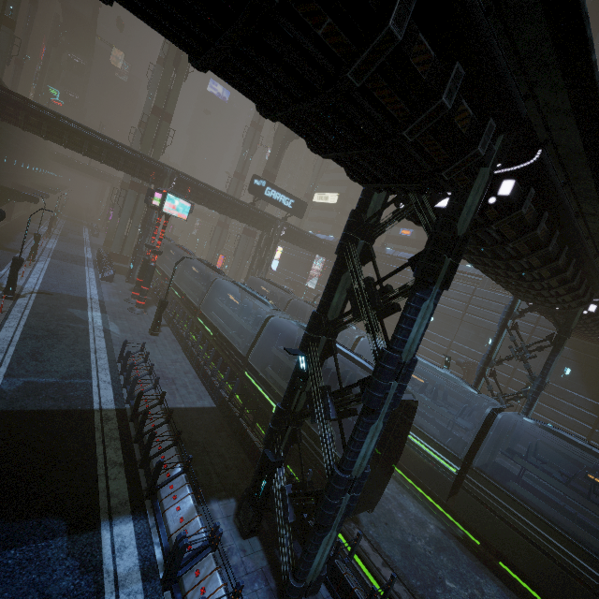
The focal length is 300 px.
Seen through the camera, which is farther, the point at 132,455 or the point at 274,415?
the point at 132,455

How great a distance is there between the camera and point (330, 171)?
73500 millimetres

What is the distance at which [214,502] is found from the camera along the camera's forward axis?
9305 millimetres

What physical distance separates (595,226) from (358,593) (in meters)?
12.4

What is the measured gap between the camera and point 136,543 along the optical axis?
7.38 metres

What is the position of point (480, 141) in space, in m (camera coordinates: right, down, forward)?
(3.05, -2.66, 5.05)

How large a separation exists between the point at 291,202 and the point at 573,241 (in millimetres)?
28605

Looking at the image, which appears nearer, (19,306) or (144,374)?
(144,374)

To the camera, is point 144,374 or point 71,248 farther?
point 71,248

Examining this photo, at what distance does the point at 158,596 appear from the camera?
21.4ft

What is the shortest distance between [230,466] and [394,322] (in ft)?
98.5

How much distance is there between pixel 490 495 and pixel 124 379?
54.5 ft

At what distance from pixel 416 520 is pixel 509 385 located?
63.7 ft

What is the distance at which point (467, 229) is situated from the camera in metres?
6.59

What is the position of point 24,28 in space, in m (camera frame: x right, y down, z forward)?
(-41.73, -41.16, 45.50)

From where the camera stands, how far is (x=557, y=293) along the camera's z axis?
12.2 metres

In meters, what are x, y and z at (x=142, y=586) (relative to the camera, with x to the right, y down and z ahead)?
(-3.45, 6.31, 6.59)

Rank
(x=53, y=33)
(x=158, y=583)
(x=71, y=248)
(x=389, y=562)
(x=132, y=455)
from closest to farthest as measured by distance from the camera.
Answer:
1. (x=158, y=583)
2. (x=132, y=455)
3. (x=389, y=562)
4. (x=71, y=248)
5. (x=53, y=33)

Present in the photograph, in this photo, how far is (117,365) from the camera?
48.4ft

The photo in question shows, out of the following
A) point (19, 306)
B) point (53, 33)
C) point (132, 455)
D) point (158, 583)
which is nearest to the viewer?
point (158, 583)

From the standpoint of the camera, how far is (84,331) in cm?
1697

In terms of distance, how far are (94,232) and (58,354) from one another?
48449 mm

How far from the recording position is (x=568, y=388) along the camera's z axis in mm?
24375
